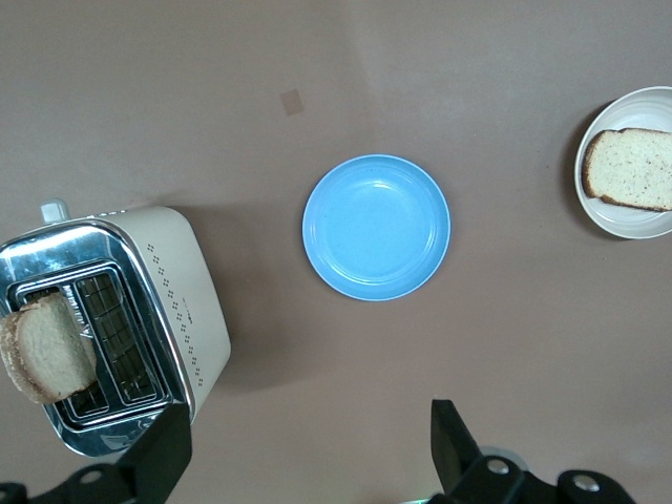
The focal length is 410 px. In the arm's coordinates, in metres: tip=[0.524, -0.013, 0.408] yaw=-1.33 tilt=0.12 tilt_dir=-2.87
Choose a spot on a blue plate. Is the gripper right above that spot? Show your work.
Blue plate: pixel (376, 215)
Where the gripper would land: (330, 240)
Offset right in the image ≈ 0.064 m
Offset up in the image ≈ 0.033 m
Image right, in the arm's axes = (cos(yaw), sin(yaw)) = (cos(-1.33), sin(-1.33)) = (0.238, -0.971)
Image up, in the arm's axes = (-sin(yaw), cos(yaw)) = (0.971, 0.238)
Move = offset right × image right + offset up × image up = 0.064 × (0.238, -0.971) + 0.033 × (0.971, 0.238) = (0.047, -0.054) m
Target = tip + move = (0.524, -0.013) + (0.047, -0.054) = (0.571, -0.067) m
Length of the move = √(0.047² + (-0.054)²) = 0.072 m
Lined up (within 0.02 m)? 0.072 ≥ 0.02, so no
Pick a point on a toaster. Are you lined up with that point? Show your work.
Toaster: pixel (129, 270)
Where the gripper would land: (330, 240)
Offset right in the image ≈ -0.191 m
Offset up in the image ≈ 0.005 m (as if seen from straight overhead; perspective puts the point's pixel below the landing spot)
Image right, in the arm's axes = (cos(yaw), sin(yaw)) = (cos(-1.33), sin(-1.33)) = (0.238, -0.971)
Image up, in the arm's axes = (-sin(yaw), cos(yaw)) = (0.971, 0.238)
Move = offset right × image right + offset up × image up = -0.191 × (0.238, -0.971) + 0.005 × (0.971, 0.238) = (-0.041, 0.187) m
Target = tip + move = (0.524, -0.013) + (-0.041, 0.187) = (0.483, 0.174) m
Length of the move = √((-0.041)² + 0.187²) = 0.191 m
Lined up (within 0.02 m)? 0.191 ≥ 0.02, so no
